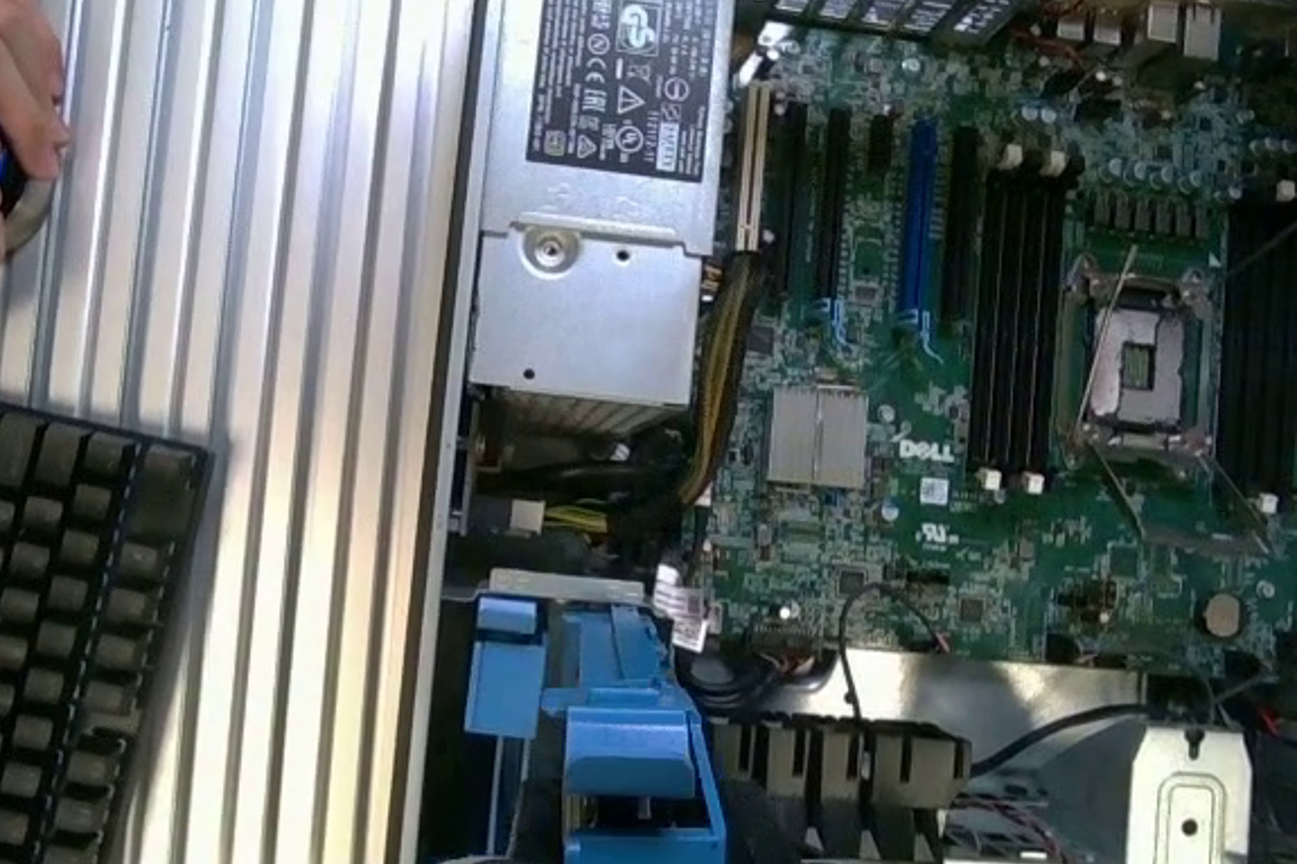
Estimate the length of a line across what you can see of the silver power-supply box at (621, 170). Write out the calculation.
Real size ≈ 6.5 cm
Endpoints: (487, 162), (719, 176)
Size in pixels = √((719 − 487)² + (176 − 162)²) = 232 px
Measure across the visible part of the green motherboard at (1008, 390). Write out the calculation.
Real size ≈ 28.5 cm
Endpoints: (993, 658), (1029, 48)
Size in pixels = √((1029 − 993)² + (658 − 48)²) = 611 px
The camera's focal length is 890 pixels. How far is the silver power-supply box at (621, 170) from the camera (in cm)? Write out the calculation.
Depth = focal length × real size ÷ size in pixels = 890 × 6.5 ÷ 232 = 24.9 cm
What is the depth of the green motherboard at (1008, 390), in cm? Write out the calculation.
Depth = focal length × real size ÷ size in pixels = 890 × 28.5 ÷ 611 = 41.5 cm
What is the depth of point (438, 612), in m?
0.237
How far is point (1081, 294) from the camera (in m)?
0.411
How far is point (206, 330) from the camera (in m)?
0.400
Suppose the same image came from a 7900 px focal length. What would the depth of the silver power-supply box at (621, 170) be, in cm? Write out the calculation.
Depth = focal length × real size ÷ size in pixels = 7900 × 6.5 ÷ 232 = 221.3 cm
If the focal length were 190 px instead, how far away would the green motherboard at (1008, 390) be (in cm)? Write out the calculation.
Depth = focal length × real size ÷ size in pixels = 190 × 28.5 ÷ 611 = 8.9 cm
